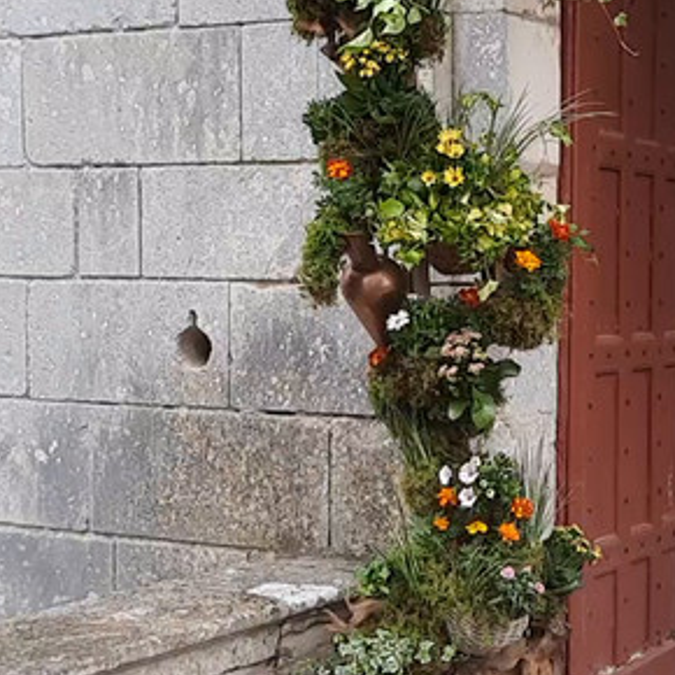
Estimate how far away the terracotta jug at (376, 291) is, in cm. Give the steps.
Edges: (352, 235), (378, 347)
Physical span ~ 23.1 cm
Apparent span = sqrt((378 - 352)**2 + (347 - 235)**2) = 115 px
Focal length ~ 1570 px
Distance from the camera = focal length * physical span / apparent span = 1570 * 23.1 / 115 = 315.4 cm
